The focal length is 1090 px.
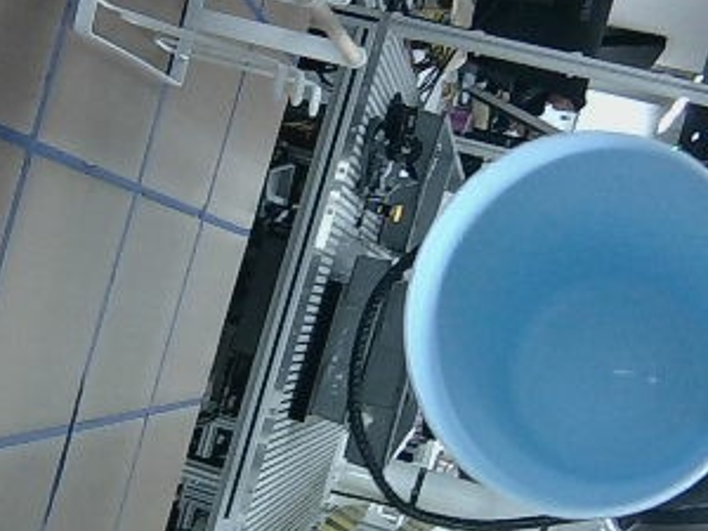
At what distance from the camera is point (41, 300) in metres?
0.903

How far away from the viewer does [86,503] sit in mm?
1144

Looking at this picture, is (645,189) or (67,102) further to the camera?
(67,102)

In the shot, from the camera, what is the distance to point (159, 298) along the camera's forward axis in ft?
3.961

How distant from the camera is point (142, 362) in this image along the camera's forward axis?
1209 millimetres

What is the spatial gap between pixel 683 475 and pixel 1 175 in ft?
2.009

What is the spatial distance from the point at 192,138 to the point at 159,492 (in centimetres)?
50.6

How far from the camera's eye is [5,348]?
2.816 ft

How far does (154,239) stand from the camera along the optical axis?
1136 millimetres

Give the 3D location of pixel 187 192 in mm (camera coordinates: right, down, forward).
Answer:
(-183, -81, 1202)

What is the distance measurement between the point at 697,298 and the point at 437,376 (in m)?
0.075

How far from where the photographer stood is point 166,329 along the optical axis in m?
1.266

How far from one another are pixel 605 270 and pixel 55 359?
0.740m

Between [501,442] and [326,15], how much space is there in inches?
24.43

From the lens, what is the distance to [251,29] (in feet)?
3.416

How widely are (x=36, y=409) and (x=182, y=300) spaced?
1.207 ft

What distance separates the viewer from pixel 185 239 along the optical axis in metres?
1.246

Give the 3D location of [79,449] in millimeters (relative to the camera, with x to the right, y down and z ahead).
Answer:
(-279, 187, 1084)

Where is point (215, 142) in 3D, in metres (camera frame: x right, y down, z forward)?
(-0.159, -0.141, 1.260)

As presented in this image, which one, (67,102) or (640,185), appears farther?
(67,102)
